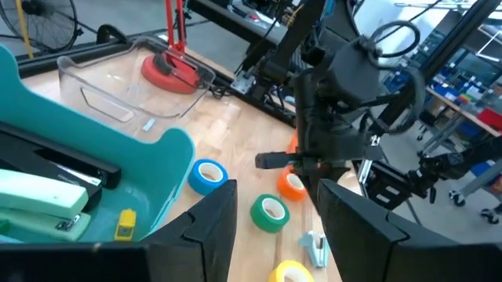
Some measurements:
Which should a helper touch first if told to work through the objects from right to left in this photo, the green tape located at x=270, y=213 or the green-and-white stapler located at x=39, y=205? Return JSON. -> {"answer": "the green tape"}
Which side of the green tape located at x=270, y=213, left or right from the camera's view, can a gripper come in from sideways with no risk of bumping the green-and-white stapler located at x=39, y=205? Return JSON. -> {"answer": "right"}
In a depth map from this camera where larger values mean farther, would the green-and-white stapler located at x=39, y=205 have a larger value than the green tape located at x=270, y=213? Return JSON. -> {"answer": "no"}
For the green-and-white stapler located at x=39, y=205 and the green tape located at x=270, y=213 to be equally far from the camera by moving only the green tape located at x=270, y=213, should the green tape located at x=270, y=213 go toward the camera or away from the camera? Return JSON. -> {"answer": "toward the camera"}
